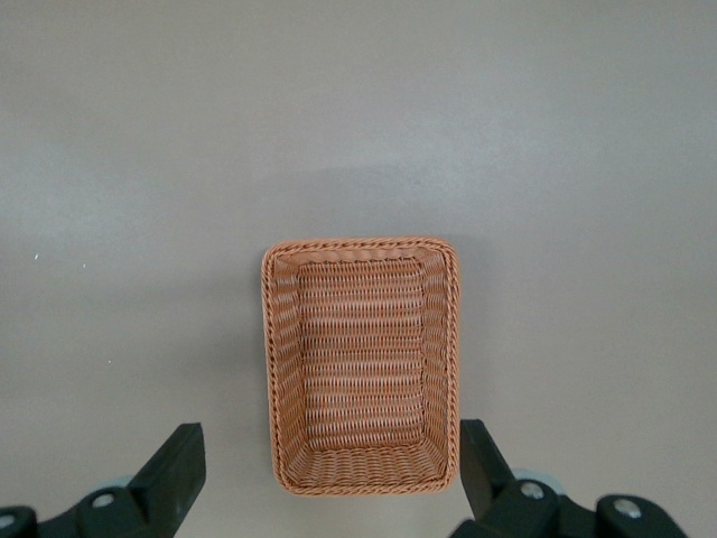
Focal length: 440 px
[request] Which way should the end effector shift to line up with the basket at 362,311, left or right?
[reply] Right
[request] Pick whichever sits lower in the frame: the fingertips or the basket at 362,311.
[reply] The fingertips
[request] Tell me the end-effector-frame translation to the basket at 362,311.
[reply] 1.6 centimetres to the right, 4.7 centimetres down, 43.5 centimetres forward
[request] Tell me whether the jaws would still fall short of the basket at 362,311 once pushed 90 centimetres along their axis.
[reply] Nope
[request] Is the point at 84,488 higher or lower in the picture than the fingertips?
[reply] Lower
